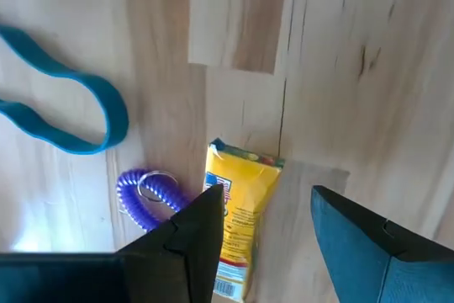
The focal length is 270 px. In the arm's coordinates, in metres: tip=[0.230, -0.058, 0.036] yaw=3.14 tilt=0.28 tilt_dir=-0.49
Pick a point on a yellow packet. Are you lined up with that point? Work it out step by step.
Yellow packet: at (245, 171)
Going straight down, the gripper lands at: (272, 188)
Gap right in the image ≈ -0.012 m
Gap up in the image ≈ 0.008 m
Image right, in the arm's axes = (cos(yaw), sin(yaw)) = (cos(3.14), sin(3.14)) = (-1.000, 0.002)
Image up, in the arm's axes = (-sin(yaw), cos(yaw)) = (-0.002, -1.000)
Move = gap right × image right + gap up × image up = -0.012 × (-1.000, 0.002) + 0.008 × (-0.002, -1.000) = (0.012, -0.008) m
New position = tip + move = (0.230, -0.058) + (0.012, -0.008) = (0.242, -0.066) m
Length of the move = √(0.012² + (-0.008)²) = 0.014 m
Lined up (within 0.02 m)? 0.014 < 0.02, so yes
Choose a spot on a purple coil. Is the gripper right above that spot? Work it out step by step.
Purple coil: at (158, 183)
Going straight down, the gripper lands at: (272, 188)
Gap right in the image ≈ -0.067 m
Gap up in the image ≈ -0.008 m
Image right, in the arm's axes = (cos(yaw), sin(yaw)) = (cos(3.14), sin(3.14)) = (-1.000, 0.002)
Image up, in the arm's axes = (-sin(yaw), cos(yaw)) = (-0.002, -1.000)
Move = gap right × image right + gap up × image up = -0.067 × (-1.000, 0.002) + (-0.008) × (-0.002, -1.000) = (0.067, 0.008) m
New position = tip + move = (0.230, -0.058) + (0.067, 0.008) = (0.297, -0.050) m
Length of the move = √(0.067² + 0.008²) = 0.067 m
Lined up (within 0.02 m)? 0.067 ≥ 0.02, so no
